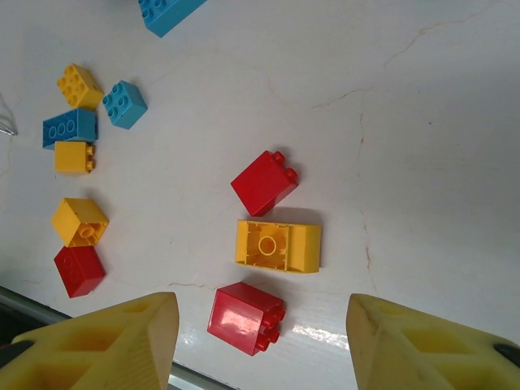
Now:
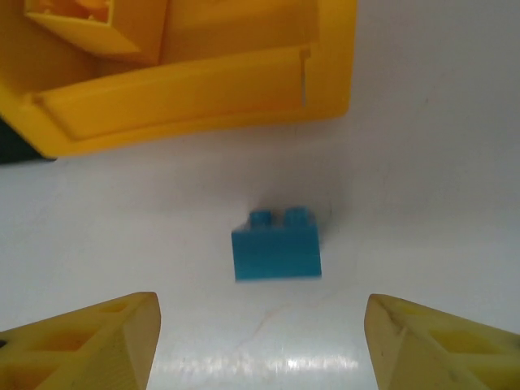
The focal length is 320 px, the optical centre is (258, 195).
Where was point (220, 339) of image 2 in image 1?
[379, 53]
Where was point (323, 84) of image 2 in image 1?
out of view
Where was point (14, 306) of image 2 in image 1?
[237, 45]
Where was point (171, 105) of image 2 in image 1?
out of view
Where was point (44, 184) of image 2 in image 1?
out of view
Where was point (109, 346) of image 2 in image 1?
on the gripper
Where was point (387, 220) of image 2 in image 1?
out of view
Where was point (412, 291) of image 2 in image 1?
out of view
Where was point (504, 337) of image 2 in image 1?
on the gripper
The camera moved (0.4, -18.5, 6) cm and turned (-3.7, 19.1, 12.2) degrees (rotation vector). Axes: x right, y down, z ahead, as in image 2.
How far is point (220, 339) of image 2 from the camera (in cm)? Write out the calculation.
In image 1: (379, 53)
Lens distortion: small
Corrected for the turn = (379, 53) rotated by (3.7, -19.1, -12.2) degrees = (236, 25)
Shift in y = 25 - 339 = -314 px
Pixels from centre = 25 - 195 = -170 px
Depth = (focal length * move down - pixels from centre * move ahead) / shift = (320 * (-18.5) - (-170) * 6) / (-314) = (-5920 - (-1020)) / (-314) = -4900 / (-314) = 15.6 cm
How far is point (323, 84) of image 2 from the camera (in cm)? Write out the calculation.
In image 1: out of view, so can't triangulate
Depth ~ 10.3 cm
